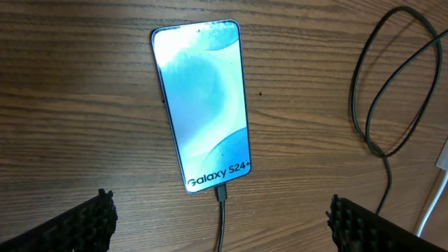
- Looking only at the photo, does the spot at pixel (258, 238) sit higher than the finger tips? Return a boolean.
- False.
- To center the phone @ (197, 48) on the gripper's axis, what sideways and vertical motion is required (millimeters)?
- It's 22 millimeters left and 47 millimeters up.
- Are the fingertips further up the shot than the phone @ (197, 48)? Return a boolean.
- False.
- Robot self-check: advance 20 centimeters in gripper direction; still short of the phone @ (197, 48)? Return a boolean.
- False
